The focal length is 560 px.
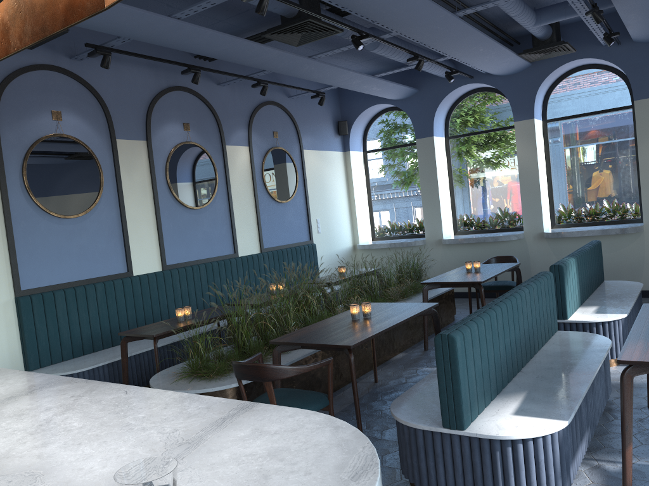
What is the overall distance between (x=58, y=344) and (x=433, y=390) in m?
3.79

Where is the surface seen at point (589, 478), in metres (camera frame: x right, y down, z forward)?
(1.47, 1.31, 3.12)

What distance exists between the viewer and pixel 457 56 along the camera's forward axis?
278 inches

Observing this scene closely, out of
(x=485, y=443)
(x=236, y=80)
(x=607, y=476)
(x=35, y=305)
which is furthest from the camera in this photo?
(x=236, y=80)

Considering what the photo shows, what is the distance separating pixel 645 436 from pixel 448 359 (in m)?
1.70

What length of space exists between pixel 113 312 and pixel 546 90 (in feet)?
22.6

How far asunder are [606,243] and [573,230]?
46cm

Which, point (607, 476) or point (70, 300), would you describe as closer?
point (607, 476)

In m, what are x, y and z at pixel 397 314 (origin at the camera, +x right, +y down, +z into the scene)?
(0.58, 0.57, 4.48)

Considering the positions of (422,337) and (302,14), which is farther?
(422,337)

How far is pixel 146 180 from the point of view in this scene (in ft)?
21.4

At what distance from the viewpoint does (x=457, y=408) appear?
9.34 feet

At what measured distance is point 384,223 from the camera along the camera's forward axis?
10412mm

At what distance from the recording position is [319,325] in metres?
4.39

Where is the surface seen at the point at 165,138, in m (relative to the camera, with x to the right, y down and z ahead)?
(-1.92, -1.26, 6.78)

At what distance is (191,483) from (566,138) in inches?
339

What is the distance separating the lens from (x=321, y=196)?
9444 mm

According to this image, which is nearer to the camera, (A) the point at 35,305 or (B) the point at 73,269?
(A) the point at 35,305

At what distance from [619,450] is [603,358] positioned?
24.4 inches

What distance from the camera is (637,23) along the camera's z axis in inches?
252

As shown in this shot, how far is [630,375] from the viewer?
276 centimetres

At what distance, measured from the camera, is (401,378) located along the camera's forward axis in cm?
530

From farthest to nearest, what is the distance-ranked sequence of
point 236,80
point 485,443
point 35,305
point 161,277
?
point 236,80, point 161,277, point 35,305, point 485,443
